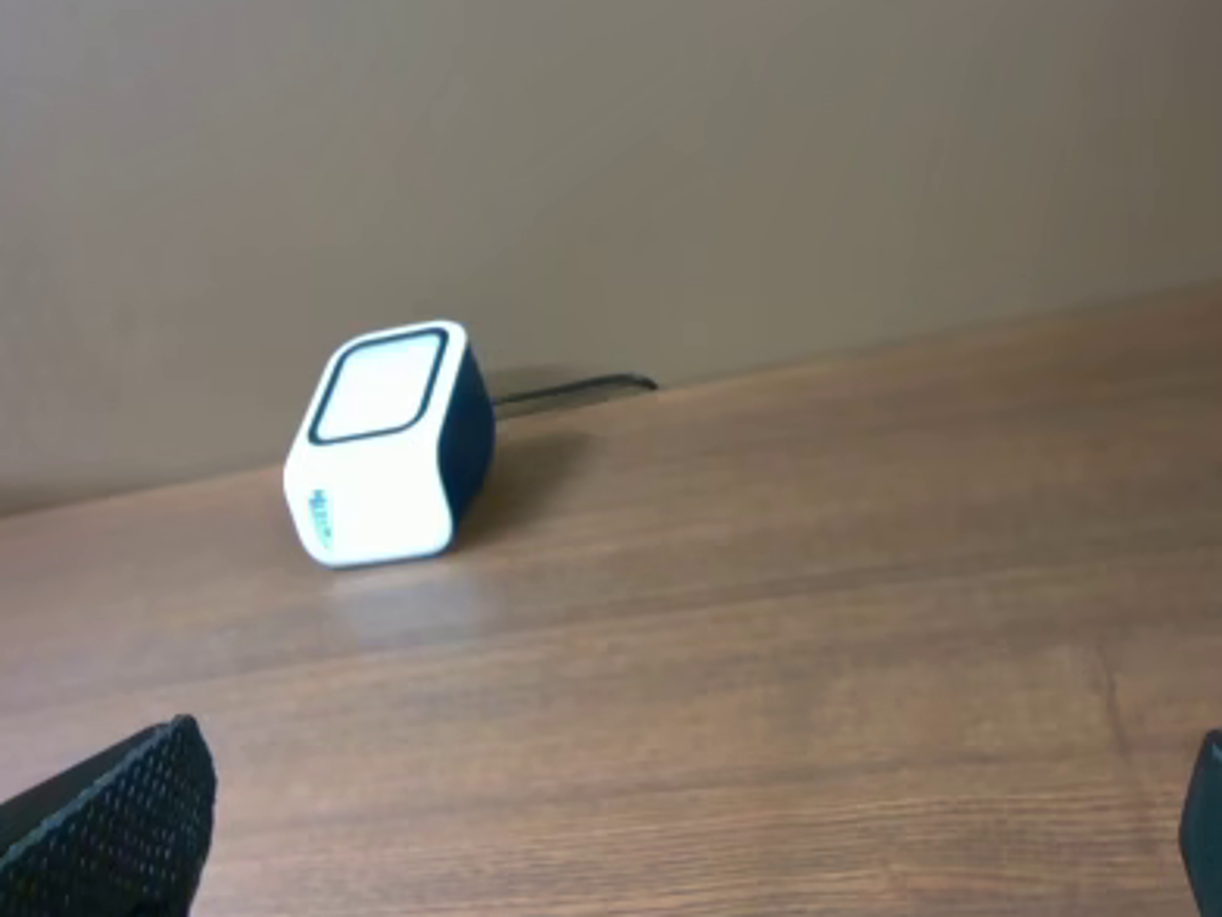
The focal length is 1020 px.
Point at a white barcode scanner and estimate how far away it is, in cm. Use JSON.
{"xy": [391, 450], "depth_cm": 51.3}
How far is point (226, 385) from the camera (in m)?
0.675
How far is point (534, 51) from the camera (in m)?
0.563
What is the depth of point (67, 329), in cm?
66.4
